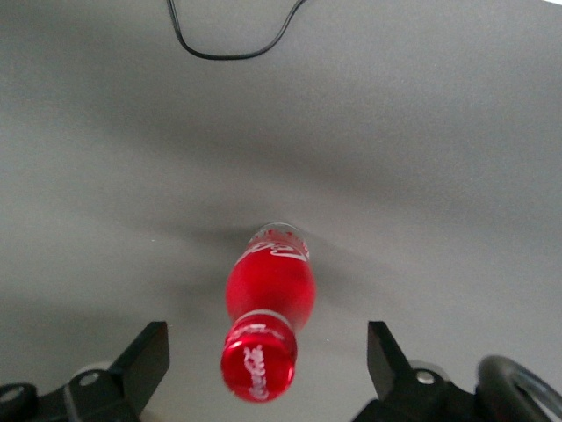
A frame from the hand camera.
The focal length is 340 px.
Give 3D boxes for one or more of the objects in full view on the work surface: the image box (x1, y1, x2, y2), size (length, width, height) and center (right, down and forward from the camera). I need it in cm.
1. red coca-cola bottle: [221, 223, 315, 403]; [4.5, 3.8, 18.4]; [-0.5, 3.7, 20.6] cm

